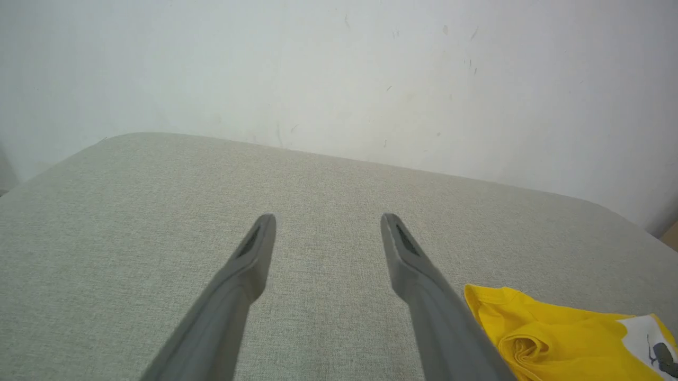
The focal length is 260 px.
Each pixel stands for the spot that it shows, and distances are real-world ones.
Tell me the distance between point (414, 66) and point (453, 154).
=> 9.9 inches
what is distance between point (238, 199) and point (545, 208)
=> 20.2 inches
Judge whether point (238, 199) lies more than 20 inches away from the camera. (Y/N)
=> N
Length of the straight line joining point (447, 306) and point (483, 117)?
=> 27.1 inches
